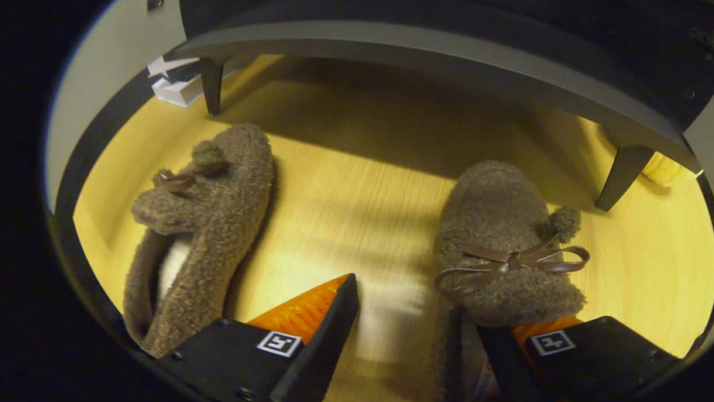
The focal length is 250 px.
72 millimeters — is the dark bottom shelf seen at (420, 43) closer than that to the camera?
No.
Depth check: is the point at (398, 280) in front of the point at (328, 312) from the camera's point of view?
No.
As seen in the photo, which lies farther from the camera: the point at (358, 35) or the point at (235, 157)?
My answer is the point at (235, 157).
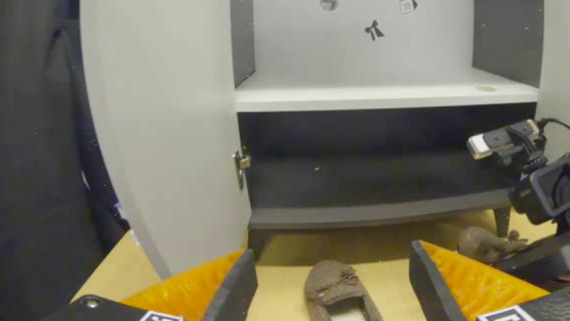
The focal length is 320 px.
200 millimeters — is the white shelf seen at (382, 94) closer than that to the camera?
No.
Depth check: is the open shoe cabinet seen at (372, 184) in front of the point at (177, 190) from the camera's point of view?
No.
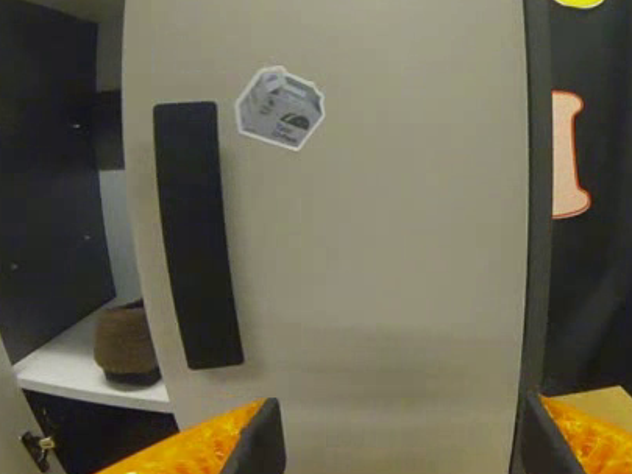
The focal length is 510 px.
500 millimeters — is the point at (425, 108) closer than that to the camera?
Yes.
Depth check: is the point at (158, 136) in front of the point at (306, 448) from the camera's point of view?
Yes.
